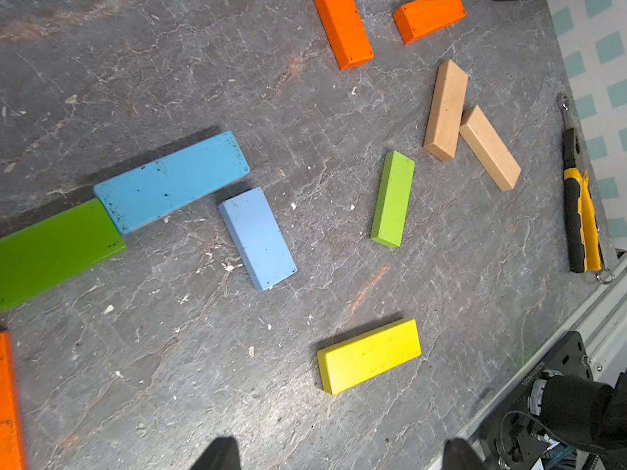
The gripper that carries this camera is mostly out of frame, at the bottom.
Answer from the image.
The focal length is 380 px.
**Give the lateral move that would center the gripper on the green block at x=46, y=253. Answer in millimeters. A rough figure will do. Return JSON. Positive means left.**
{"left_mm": 146}

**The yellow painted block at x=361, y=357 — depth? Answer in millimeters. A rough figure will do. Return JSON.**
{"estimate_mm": 283}

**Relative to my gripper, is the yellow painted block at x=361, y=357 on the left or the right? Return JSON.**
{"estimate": "right"}

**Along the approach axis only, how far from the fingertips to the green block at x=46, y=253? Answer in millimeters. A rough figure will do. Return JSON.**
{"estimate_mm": 106}

